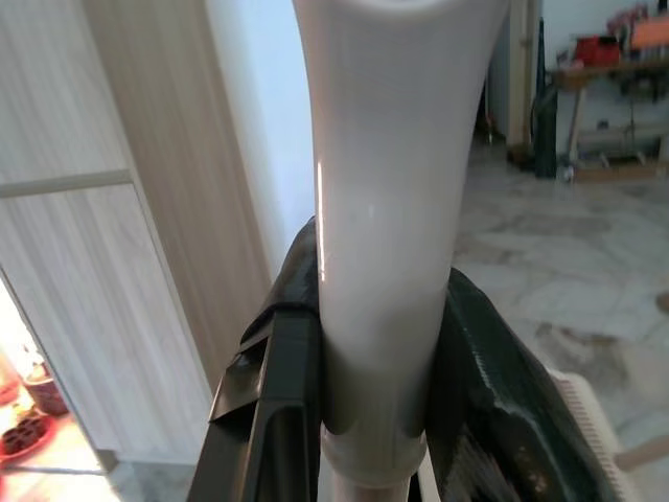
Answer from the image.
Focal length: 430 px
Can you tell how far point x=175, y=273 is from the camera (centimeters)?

The distance between the lens and point x=175, y=273 is 83 centimeters.

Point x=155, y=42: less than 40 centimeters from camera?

No.

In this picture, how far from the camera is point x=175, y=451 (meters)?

The camera is separated from point x=175, y=451 by 1.06 meters.

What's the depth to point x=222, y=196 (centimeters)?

From where the picture was taken, point x=222, y=196 is about 104 centimeters away.

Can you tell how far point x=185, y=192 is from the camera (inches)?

Relative to the camera, point x=185, y=192 sits at a depth of 35 inches.

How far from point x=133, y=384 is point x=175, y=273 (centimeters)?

The estimated distance from point x=133, y=384 to point x=175, y=273 is 33 centimeters.

